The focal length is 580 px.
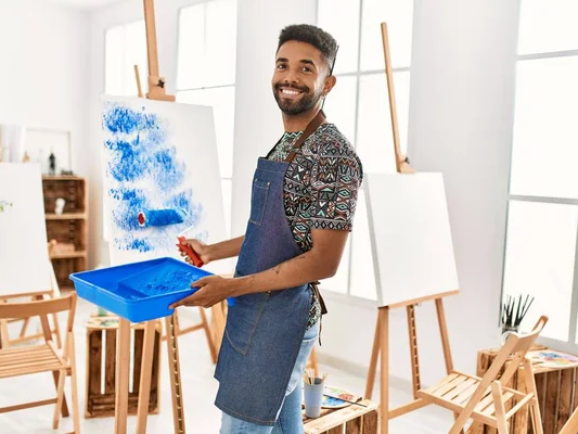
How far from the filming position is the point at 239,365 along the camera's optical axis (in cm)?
158

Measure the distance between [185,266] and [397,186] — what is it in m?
1.32

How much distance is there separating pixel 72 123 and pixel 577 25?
17.2 ft

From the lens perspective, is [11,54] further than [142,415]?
Yes

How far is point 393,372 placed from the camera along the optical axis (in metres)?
3.68

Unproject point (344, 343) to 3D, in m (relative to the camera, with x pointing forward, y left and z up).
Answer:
(3.95, -0.38, -0.86)

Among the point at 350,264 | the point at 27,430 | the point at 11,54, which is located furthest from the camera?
the point at 11,54

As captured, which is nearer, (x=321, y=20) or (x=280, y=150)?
(x=280, y=150)

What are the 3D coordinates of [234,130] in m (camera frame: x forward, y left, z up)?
(4.76, 0.44, 0.70)

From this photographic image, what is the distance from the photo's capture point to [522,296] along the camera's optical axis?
10.3 feet

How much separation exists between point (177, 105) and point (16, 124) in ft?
12.6

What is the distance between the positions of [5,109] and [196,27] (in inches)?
86.4

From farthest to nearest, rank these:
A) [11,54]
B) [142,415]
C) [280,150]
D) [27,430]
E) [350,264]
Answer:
[11,54] > [350,264] > [27,430] > [142,415] > [280,150]

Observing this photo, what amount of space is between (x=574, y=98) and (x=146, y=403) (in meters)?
2.53

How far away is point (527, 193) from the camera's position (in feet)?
10.2

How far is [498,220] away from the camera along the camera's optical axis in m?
3.17

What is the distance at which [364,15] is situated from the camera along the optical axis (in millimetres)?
3918

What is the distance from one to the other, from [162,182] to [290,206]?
117cm

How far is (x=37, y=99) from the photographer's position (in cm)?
612

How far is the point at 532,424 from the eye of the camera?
250cm

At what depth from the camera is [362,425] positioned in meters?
2.25

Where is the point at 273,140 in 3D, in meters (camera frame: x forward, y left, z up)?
(4.52, 0.12, 0.59)

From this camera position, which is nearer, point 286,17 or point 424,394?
point 424,394
